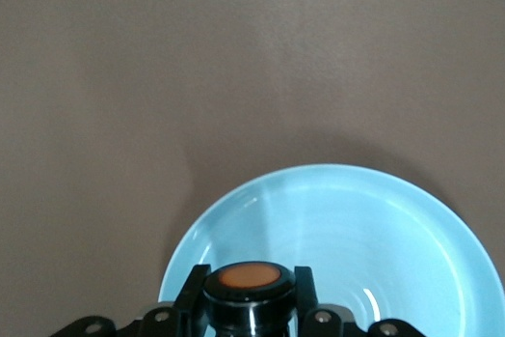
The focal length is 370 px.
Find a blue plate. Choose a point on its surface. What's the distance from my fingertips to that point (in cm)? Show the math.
Where the fingertips would meet: at (251, 300), depth ≈ 16.4 cm
Blue plate: at (388, 251), depth ≈ 20.5 cm
Ahead = object depth − fingertip depth = 20.5 − 16.4 = 4.1 cm
Right of the fingertips ≈ 7.3 cm
Down from the fingertips ≈ -1.1 cm
Distance = √(ahead² + right² + down²) = √(4.1² + 7.3² + (-1.1)²) = 8.4 cm
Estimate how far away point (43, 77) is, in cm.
21.3
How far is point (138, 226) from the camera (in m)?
0.22
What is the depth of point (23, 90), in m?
0.21
